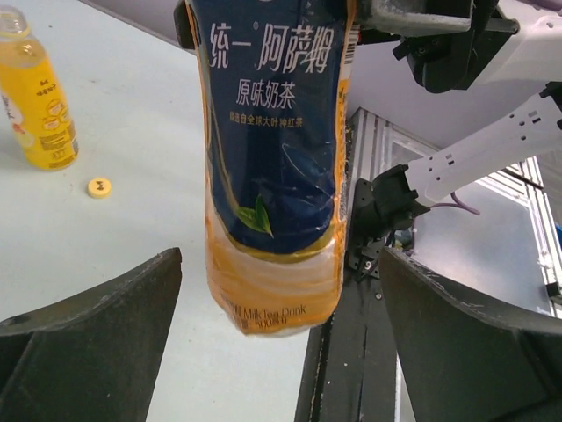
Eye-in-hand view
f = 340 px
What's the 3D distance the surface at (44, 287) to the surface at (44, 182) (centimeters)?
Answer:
About 15.0cm.
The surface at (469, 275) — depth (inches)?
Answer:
Its depth is about 26.9in.
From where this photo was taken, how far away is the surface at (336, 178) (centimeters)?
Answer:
I'd say 12.4cm.
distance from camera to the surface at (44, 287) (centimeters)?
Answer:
41.6cm or so.
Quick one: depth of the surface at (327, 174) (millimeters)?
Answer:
Its depth is about 118mm.
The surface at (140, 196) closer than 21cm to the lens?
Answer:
No.
